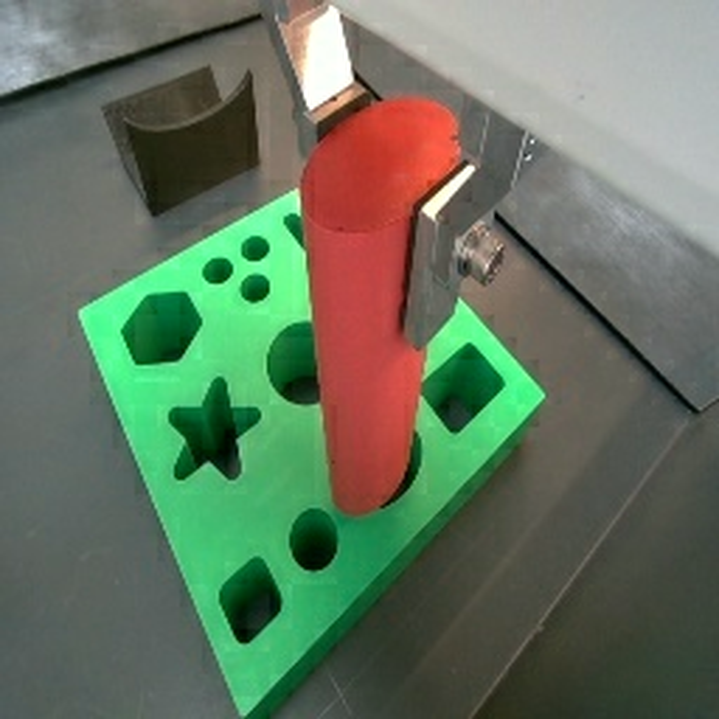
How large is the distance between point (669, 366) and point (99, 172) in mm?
551

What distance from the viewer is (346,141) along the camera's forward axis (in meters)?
0.14

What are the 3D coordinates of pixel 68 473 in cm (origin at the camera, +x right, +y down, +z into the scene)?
(-19.5, 5.7, 30.1)

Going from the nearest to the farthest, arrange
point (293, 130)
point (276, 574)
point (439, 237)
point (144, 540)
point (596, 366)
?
point (439, 237) → point (276, 574) → point (144, 540) → point (596, 366) → point (293, 130)

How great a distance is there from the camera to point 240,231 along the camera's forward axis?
1.138 feet

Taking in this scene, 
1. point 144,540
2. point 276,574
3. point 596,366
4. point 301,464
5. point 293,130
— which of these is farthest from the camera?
point 293,130

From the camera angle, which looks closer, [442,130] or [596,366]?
[442,130]

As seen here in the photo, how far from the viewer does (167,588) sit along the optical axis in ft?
0.89

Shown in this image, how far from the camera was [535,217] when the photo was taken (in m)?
0.42

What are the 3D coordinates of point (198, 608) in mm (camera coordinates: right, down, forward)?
(-77, 93, 221)

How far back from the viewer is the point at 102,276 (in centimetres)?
38.6

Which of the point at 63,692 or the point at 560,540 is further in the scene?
the point at 560,540

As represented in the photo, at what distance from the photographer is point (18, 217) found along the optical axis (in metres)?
0.41

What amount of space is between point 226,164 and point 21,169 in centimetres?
21.1

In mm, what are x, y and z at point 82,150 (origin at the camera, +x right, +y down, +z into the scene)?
(-287, -170, 465)

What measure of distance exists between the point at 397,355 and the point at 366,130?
58 millimetres

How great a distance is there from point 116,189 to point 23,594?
0.30m

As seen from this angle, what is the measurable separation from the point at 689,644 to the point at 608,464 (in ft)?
0.52

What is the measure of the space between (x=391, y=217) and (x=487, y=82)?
0.157 feet

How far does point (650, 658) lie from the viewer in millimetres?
190

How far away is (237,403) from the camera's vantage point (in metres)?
0.28

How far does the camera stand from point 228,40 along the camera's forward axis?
58.9 cm
